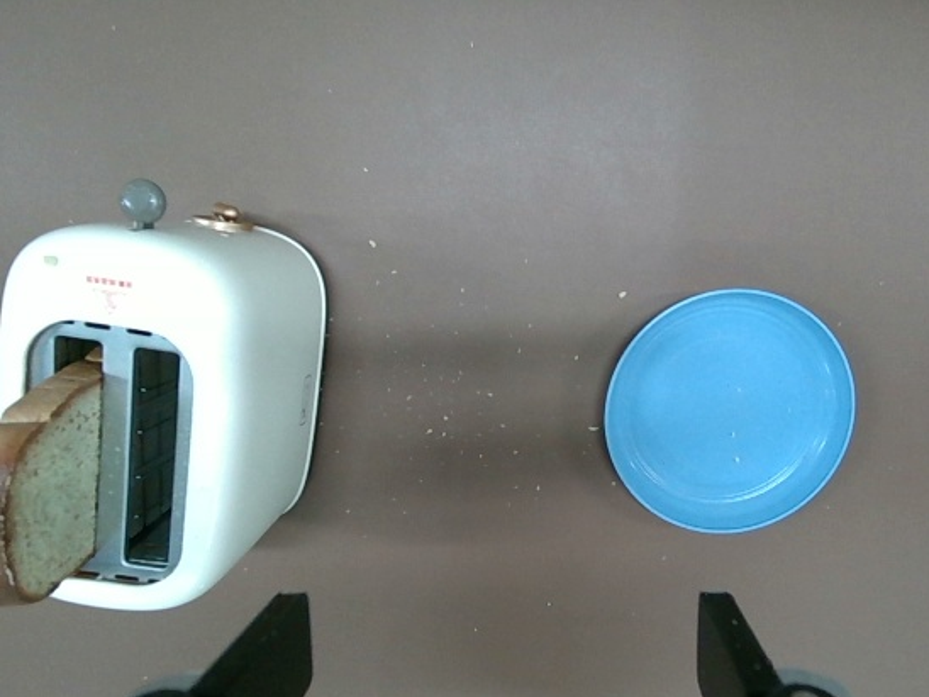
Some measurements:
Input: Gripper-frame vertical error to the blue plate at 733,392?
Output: Estimate: 2 mm up.
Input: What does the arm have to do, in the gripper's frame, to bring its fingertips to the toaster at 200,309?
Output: It's 176 mm to the left, 72 mm up and 192 mm forward.
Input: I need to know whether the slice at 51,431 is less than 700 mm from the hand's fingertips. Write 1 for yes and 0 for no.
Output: 1
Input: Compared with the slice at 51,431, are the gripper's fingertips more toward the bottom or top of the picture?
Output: The gripper's fingertips are nearer the bottom of the picture than the slice at 51,431.
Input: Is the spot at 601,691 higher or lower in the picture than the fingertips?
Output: The spot at 601,691 is lower in the picture.
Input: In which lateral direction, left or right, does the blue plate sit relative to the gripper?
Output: Right, I think.
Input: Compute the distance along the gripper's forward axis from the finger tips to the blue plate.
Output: 371 mm ahead.
